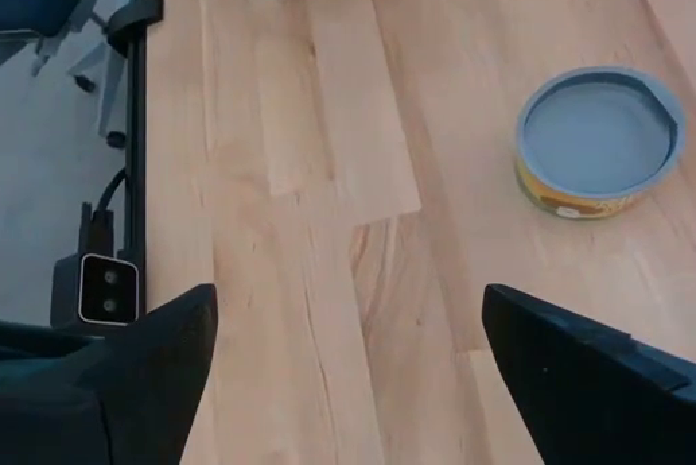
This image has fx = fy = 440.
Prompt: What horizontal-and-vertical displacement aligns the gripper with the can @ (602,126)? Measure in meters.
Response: Right 0.119 meters, then up 0.029 meters.

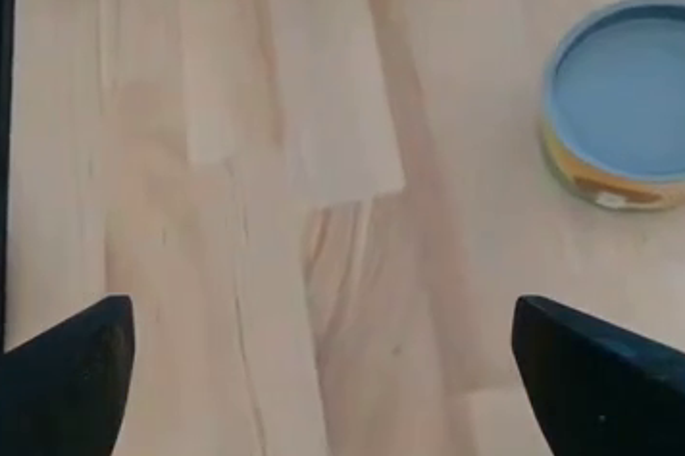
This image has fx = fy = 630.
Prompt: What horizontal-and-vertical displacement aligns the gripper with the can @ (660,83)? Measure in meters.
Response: Right 0.114 meters, then up 0.025 meters.

